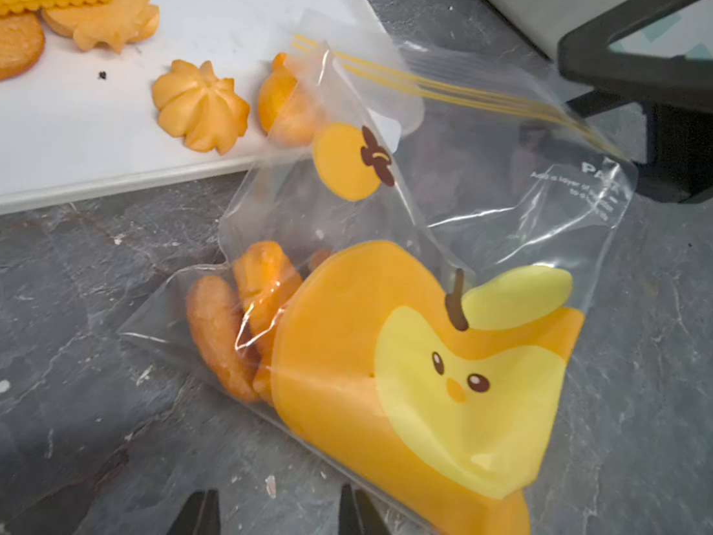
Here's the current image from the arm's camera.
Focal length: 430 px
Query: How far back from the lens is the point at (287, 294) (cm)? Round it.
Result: 13 centimetres.
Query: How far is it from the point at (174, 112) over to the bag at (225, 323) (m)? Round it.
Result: 0.09 metres.
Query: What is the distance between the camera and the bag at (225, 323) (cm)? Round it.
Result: 13 centimetres.
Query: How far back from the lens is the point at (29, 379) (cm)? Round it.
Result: 11 centimetres.
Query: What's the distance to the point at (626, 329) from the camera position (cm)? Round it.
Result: 31 centimetres.
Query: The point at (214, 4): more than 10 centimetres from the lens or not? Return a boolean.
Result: True
